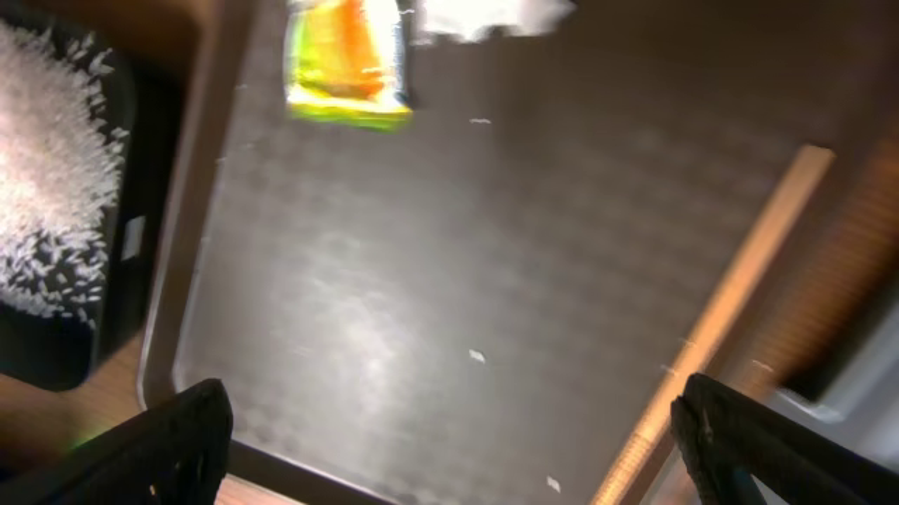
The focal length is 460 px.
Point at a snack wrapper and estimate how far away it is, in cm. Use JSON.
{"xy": [344, 86], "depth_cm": 21.5}
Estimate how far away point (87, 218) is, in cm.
25.7
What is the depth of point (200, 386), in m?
0.09
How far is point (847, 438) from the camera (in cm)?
20.2
